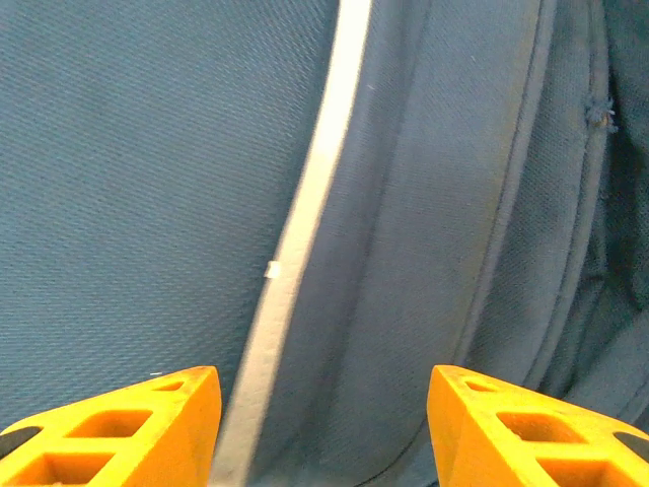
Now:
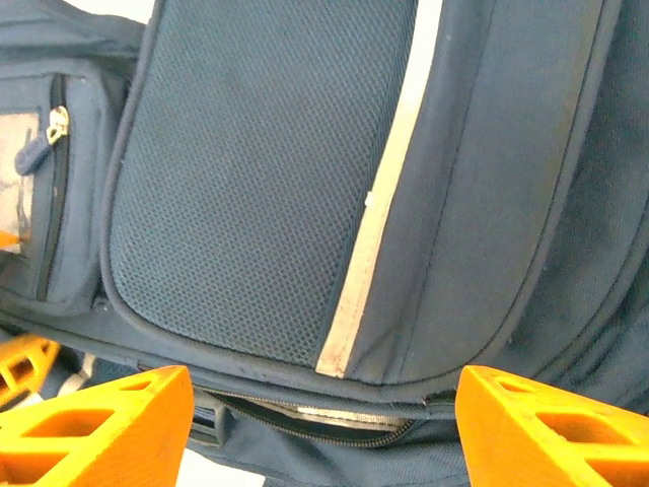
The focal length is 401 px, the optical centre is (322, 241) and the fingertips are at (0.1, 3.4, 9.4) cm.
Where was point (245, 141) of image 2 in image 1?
[111, 181]
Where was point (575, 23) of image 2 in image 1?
[501, 92]
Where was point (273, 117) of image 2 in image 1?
[149, 152]
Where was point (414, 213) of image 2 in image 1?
[326, 293]
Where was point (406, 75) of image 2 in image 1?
[319, 122]
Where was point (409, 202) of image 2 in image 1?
[320, 278]
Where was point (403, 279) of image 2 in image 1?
[312, 373]
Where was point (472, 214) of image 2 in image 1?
[392, 294]
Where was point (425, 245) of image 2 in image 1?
[339, 331]
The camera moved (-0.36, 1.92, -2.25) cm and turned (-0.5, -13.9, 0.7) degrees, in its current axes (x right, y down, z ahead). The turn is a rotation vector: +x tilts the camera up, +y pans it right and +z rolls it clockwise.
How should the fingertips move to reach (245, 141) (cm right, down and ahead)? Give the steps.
Match in image 1: (111, 181)
Lens distortion: small
With the camera's turn undone = (111, 181) rotated by (0.5, 13.9, -0.7) degrees = (222, 185)
Disparity in y = 185 − 141 = 44 px
Pixels from centre = 185 − 241 = -56 px
Depth = (focal length × move down − pixels from centre × move ahead) / disparity = (401 × 1.92 − (-56) × (-2.25)) / 44 = (769.92 − 126) / 44 = 643.92 / 44 = 14.6 cm
Right of the camera = (x − centre x) × depth / focal length = (245 − 322) × 14.6 / 401 = -2.8 cm
Down from the camera = (y − centre y) × depth / focal length = (141 − 241) × 14.6 / 401 = -3.6 cm
From the fingertips = (right, down, depth) − fingertips = (-2.8, -3.6, 14.6) − (0.1, 3.4, 9.4) = (-2.9, -7.0, 5.2) cm
Would the fingertips close on that exact spot? no
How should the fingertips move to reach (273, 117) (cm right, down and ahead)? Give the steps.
Match in image 1: (149, 152)
Lens distortion: small
With the camera's turn undone = (149, 152) rotated by (0.5, 13.9, -0.7) degrees = (254, 156)
Disparity in y = 156 − 117 = 39 px
Pixels from centre = 156 − 241 = -85 px
Depth = (focal length × move down − pixels from centre × move ahead) / disparity = (401 × 1.92 − (-85) × (-2.25)) / 39 = (769.92 − 191.25) / 39 = 578.67 / 39 = 14.8 cm
Right of the camera = (x − centre x) × depth / focal length = (273 − 322) × 14.8 / 401 = -1.8 cm
Down from the camera = (y − centre y) × depth / focal length = (117 − 241) × 14.8 / 401 = -4.6 cm
From the fingertips = (right, down, depth) − fingertips = (-1.8, -4.6, 14.8) − (0.1, 3.4, 9.4) = (-1.9, -8.0, 5.4) cm
Would the fingertips close on that exact spot? no
